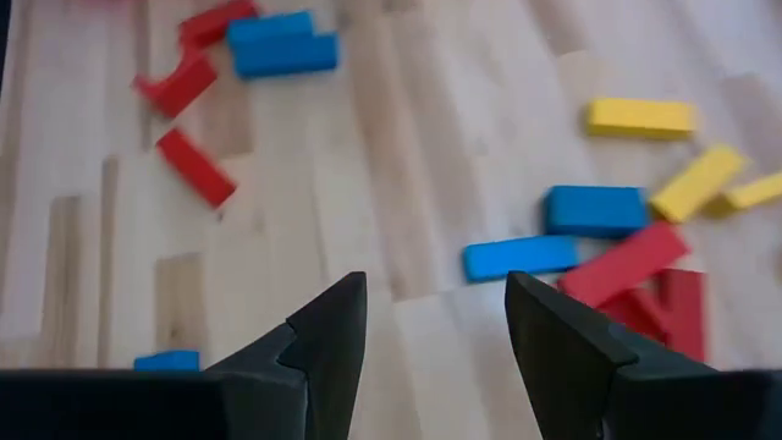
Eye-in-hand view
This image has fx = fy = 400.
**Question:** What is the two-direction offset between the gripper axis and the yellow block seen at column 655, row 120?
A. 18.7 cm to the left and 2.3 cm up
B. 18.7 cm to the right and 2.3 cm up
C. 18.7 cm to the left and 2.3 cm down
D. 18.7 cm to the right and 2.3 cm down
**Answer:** B.

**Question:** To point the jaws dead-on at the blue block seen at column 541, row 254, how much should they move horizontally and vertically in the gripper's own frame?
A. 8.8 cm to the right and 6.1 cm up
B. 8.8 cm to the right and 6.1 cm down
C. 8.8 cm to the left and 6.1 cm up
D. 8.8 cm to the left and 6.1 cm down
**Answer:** B.

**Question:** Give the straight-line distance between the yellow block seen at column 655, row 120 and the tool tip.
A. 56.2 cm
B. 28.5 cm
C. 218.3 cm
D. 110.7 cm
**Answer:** B.

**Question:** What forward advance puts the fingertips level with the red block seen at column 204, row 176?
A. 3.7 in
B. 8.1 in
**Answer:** B.

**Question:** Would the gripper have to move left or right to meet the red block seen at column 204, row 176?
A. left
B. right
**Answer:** A.

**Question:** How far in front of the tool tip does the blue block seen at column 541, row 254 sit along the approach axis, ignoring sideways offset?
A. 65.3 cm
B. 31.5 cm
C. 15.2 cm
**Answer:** C.

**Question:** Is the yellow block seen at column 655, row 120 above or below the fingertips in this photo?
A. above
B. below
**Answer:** A.

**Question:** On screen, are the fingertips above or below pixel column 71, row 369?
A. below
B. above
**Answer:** B.

